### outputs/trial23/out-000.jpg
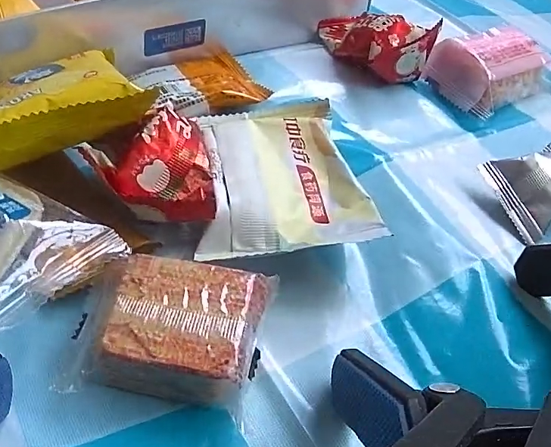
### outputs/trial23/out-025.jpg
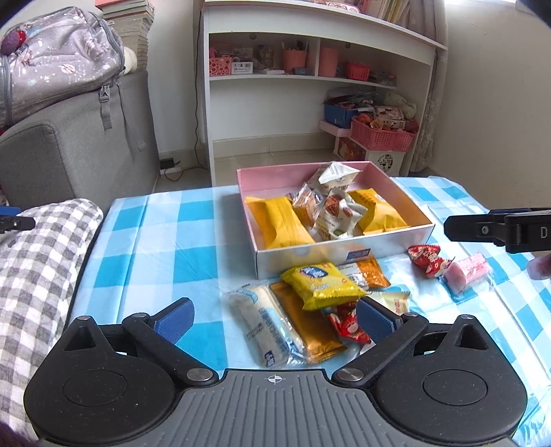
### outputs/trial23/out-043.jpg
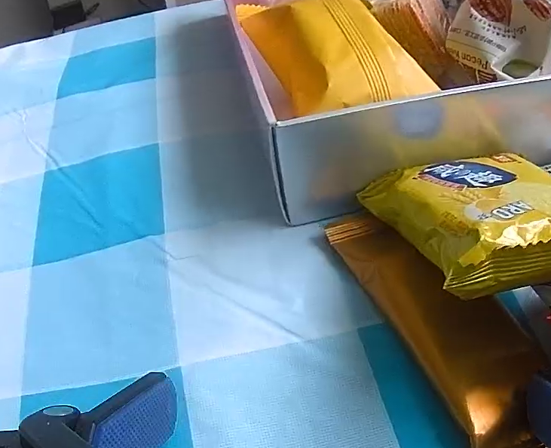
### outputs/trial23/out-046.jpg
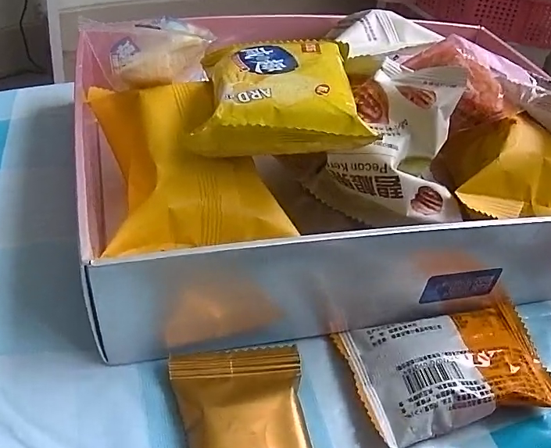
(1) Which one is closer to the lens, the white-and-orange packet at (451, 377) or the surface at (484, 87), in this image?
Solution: The white-and-orange packet at (451, 377).
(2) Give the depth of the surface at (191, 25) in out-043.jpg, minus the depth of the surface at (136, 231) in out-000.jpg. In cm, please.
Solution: 14.7 cm.
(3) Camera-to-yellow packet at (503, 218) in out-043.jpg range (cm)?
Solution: Approx. 13.0 cm.
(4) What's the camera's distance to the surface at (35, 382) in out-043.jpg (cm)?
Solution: Approx. 16.6 cm.
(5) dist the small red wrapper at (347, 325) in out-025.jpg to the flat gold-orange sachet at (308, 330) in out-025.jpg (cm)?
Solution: Approx. 4.0 cm.
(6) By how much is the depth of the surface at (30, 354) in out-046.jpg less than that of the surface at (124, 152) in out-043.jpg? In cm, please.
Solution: 6.4 cm.
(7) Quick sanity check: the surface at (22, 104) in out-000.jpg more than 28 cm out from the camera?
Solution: No.
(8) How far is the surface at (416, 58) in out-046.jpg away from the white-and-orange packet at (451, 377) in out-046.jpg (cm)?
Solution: Approx. 13.2 cm.
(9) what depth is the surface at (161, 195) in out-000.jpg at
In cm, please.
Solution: Approx. 17.4 cm.
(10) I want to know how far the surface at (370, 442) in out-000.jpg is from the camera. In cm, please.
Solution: Approx. 12.0 cm.
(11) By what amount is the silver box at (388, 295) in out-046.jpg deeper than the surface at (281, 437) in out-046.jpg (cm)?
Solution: Approx. 3.3 cm.
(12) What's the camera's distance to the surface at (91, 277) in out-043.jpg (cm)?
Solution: Approx. 19.5 cm.
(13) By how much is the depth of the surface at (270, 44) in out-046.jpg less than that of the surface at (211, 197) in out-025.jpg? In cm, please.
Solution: 17.7 cm.
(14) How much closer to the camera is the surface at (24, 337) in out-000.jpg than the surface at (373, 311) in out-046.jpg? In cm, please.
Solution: 4.2 cm.
